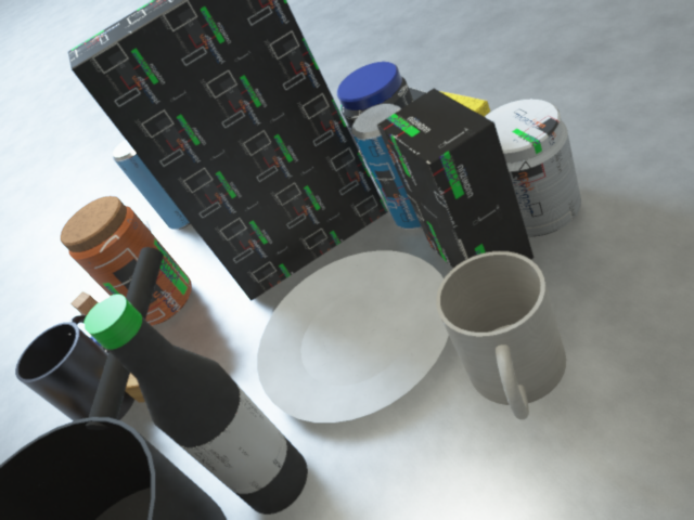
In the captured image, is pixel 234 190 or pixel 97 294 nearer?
pixel 234 190

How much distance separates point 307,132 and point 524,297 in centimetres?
27.2

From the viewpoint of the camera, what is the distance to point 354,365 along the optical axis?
580mm

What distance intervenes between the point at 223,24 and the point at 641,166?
1.374 feet

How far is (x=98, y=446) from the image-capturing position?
53.0cm

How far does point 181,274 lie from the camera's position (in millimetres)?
750

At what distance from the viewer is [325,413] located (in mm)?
543

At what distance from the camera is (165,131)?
57.1 cm

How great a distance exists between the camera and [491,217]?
538mm

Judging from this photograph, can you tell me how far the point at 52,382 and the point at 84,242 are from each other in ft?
0.484

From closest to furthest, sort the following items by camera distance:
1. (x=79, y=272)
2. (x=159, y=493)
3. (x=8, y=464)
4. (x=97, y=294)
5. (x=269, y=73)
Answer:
(x=159, y=493), (x=8, y=464), (x=269, y=73), (x=97, y=294), (x=79, y=272)

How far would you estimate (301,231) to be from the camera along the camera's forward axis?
68.7 centimetres

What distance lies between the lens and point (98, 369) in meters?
0.633

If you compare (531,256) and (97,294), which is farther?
(97,294)

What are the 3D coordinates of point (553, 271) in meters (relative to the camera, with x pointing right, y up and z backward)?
(0.188, -0.010, -0.568)

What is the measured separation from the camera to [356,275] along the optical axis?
25.75 inches

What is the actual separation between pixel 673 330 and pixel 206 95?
441 millimetres

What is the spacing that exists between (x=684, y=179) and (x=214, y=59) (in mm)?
446

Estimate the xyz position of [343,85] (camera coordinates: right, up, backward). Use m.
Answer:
(-0.004, 0.191, -0.681)

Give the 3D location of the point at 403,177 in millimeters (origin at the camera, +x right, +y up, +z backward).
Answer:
(53, 77, -578)

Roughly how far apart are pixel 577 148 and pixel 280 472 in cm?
45.1

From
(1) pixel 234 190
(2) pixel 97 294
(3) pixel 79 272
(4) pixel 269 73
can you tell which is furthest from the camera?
(3) pixel 79 272
